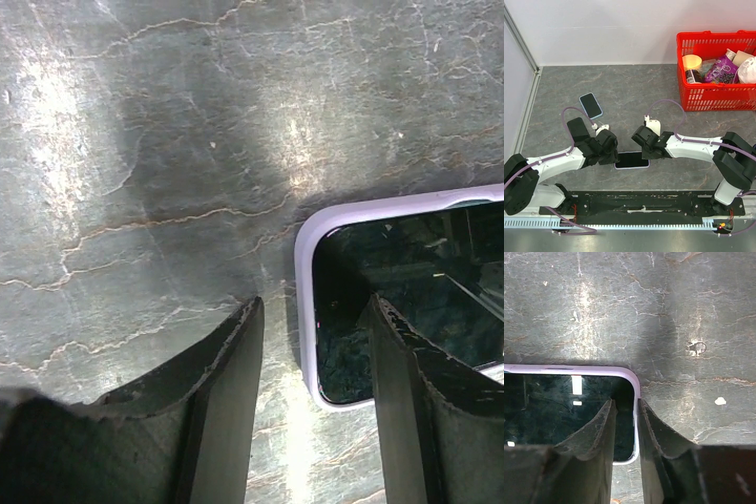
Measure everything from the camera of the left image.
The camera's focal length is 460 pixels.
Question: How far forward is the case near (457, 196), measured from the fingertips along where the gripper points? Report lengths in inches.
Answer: ~1.2 inches.

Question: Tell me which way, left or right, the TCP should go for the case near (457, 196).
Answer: Right.

